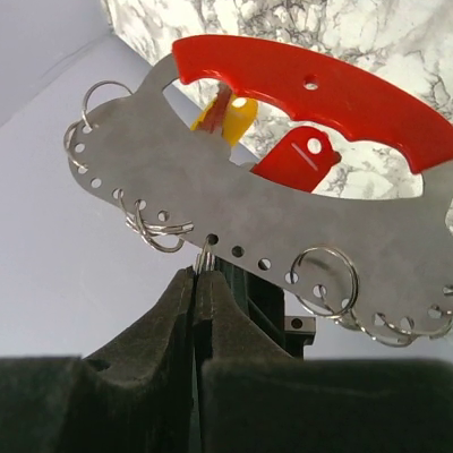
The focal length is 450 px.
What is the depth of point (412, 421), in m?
0.031
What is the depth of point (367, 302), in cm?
14.8
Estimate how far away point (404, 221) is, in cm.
15.0
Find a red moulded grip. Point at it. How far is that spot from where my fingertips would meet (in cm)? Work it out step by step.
Where the fingertips would meet: at (199, 277), depth ≈ 14.9 cm
Red moulded grip: at (319, 90), depth ≈ 16.2 cm
Forward = object depth − fingertip depth = 16.2 − 14.9 = 1.3 cm
Right of the fingertips ≈ 4.3 cm
Down from the fingertips ≈ -6.7 cm
Total distance = √(forward² + right² + down²) = √(1.3² + 4.3² + (-6.7)²) = 8.1 cm
